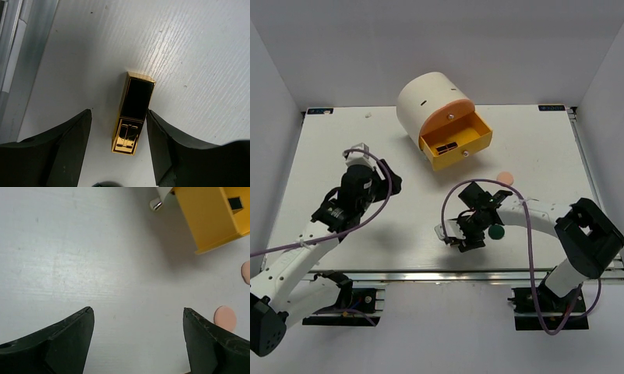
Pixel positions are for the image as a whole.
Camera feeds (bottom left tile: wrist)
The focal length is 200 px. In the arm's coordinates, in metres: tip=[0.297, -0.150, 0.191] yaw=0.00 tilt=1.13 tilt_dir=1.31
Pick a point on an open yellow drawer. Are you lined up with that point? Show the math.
Open yellow drawer: pixel (217, 208)
Where the gripper would land if it went straight down: (86, 318)
Gap right in the picture ~ 0.114 m
Gap up in the picture ~ 0.130 m
Picture right, in the arm's axes = (cos(yaw), sin(yaw)) = (cos(0.00), sin(0.00)) = (1.000, 0.000)
Picture up, in the arm's axes = (-sin(yaw), cos(yaw)) = (0.000, 1.000)
Move = gap right * picture right + gap up * picture up = 0.114 * (1.000, 0.000) + 0.130 * (0.000, 1.000) = (0.114, 0.130) m
Goal = tip + move = (0.297, -0.150) + (0.114, 0.130) = (0.411, -0.020) m
Distance to move = sqrt(0.114**2 + 0.130**2) = 0.173 m
Lined up (within 0.02 m)? 0.173 >= 0.02, so no
